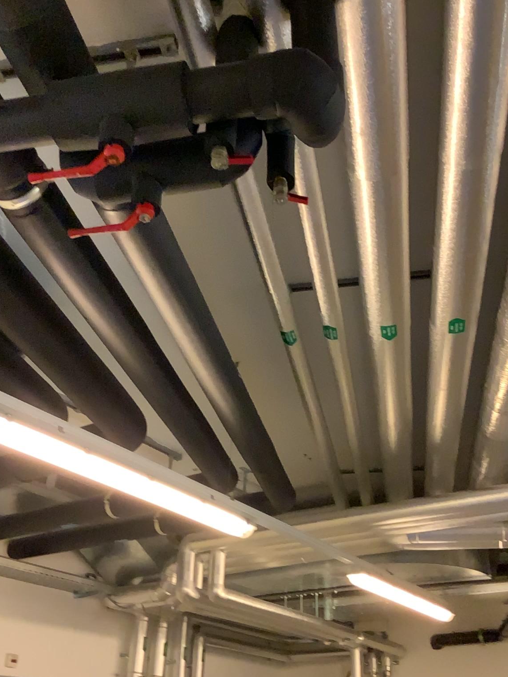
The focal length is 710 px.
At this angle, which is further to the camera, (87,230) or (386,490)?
(386,490)

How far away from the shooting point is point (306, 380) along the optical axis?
362cm

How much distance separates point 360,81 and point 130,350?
1179 mm

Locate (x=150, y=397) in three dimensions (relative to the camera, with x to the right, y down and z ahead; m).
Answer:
(-0.39, 0.22, 2.65)

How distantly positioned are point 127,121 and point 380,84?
76 centimetres

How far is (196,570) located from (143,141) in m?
3.98

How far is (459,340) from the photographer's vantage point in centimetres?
303

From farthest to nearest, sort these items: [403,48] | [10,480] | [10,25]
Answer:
[10,480]
[403,48]
[10,25]

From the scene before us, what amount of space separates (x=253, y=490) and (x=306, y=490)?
80cm

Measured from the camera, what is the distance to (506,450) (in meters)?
3.91

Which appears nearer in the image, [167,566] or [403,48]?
[403,48]

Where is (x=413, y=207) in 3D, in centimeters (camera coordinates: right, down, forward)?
(59, -48, 262)

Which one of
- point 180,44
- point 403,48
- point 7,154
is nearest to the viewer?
point 7,154

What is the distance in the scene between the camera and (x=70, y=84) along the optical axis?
57.0 inches

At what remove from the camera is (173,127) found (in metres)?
1.38

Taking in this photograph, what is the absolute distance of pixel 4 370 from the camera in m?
2.60

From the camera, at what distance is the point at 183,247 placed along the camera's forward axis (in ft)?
8.91

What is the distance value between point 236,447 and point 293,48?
1.92 metres

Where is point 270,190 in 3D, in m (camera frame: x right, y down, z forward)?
(0.05, -0.41, 1.98)

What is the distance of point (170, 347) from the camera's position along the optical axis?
2.41 m

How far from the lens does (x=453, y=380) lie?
3.39 meters

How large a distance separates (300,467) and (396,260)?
2.06 metres

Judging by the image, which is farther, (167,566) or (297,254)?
(167,566)
